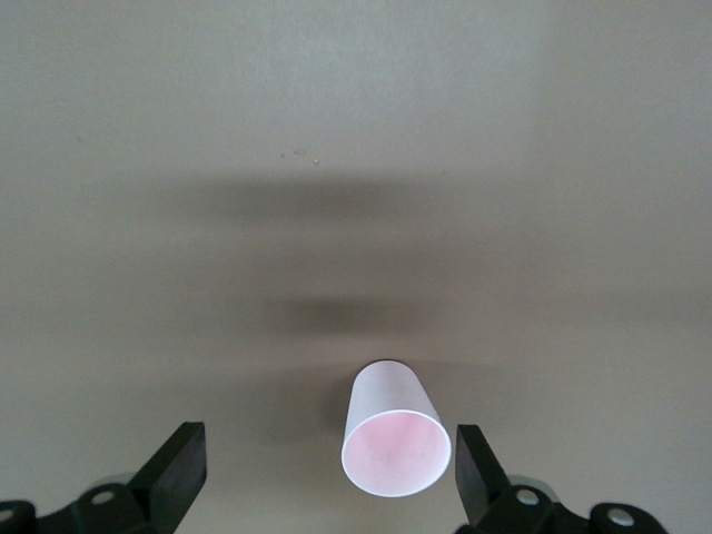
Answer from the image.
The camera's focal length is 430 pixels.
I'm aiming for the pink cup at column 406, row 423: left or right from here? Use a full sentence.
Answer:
The pink cup at column 406, row 423 lies to the gripper's right.
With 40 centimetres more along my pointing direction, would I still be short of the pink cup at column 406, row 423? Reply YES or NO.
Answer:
NO.
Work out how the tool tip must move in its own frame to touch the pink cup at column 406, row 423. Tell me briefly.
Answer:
Move 5.0 centimetres right, 8.3 centimetres down and 19.4 centimetres forward.
